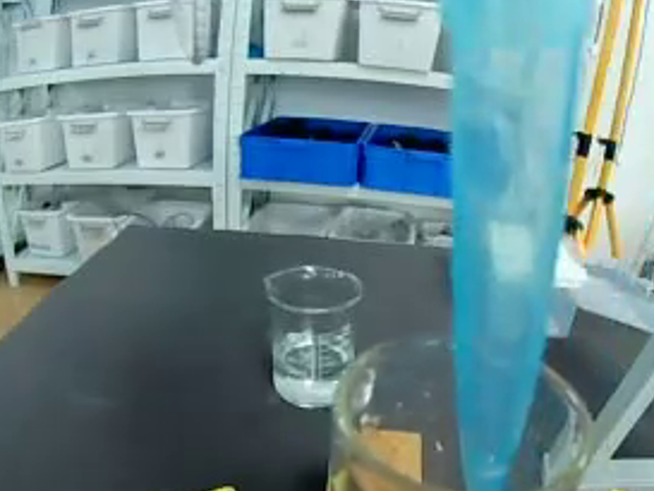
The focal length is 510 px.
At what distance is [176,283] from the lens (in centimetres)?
51.8

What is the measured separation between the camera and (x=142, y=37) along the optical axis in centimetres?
171.9

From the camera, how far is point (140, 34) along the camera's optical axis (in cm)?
171.6

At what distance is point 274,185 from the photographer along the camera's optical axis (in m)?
1.785

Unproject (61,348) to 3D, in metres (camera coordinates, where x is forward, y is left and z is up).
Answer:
(0.398, 0.240, -0.080)

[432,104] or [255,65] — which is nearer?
[255,65]

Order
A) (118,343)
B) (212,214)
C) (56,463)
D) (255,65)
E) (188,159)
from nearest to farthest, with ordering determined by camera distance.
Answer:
(56,463) < (118,343) < (255,65) < (188,159) < (212,214)

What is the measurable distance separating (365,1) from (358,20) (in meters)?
0.153

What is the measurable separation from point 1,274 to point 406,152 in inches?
83.17

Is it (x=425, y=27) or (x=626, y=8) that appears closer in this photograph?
(x=425, y=27)

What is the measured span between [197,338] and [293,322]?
0.142m

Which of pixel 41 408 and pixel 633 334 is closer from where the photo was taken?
pixel 41 408

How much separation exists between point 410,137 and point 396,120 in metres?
0.145

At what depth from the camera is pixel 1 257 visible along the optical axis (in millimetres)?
2374

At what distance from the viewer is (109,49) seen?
5.787 feet

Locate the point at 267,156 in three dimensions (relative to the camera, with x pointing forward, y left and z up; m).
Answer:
(1.739, 0.213, 0.309)

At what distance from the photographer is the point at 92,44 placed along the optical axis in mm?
1761

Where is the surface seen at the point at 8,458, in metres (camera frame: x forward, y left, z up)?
(0.273, 0.226, -0.130)

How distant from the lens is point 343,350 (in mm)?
335

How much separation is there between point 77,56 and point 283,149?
100.5 centimetres

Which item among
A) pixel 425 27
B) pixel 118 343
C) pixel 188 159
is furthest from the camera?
pixel 188 159

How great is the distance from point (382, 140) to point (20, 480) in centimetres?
191.2

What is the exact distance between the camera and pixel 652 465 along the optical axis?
0.847 feet
